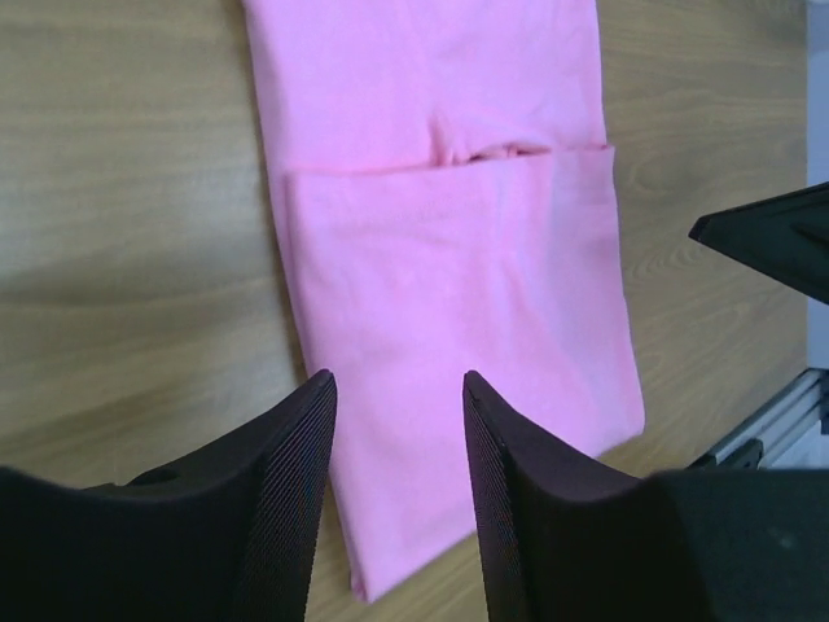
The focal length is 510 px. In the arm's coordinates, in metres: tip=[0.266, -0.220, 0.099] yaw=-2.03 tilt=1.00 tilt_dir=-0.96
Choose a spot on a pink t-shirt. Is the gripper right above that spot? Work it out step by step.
Pink t-shirt: pixel (442, 235)
Going straight down, the gripper lands at: (283, 354)
Offset right in the image ≈ 0.083 m
Offset up in the image ≈ 0.056 m
Image right, in the arm's axes = (cos(yaw), sin(yaw)) = (cos(-2.03), sin(-2.03)) = (-0.443, -0.896)
Image up, in the arm's axes = (-sin(yaw), cos(yaw)) = (0.896, -0.443)
Move = offset right · image right + offset up · image up = 0.083 · (-0.443, -0.896) + 0.056 · (0.896, -0.443) = (0.013, -0.099) m
Goal = tip + move = (0.266, -0.220) + (0.013, -0.099) = (0.279, -0.319) m
Length of the move = √(0.013² + (-0.099)²) = 0.100 m
Lined up (within 0.02 m)? 0.100 ≥ 0.02, so no
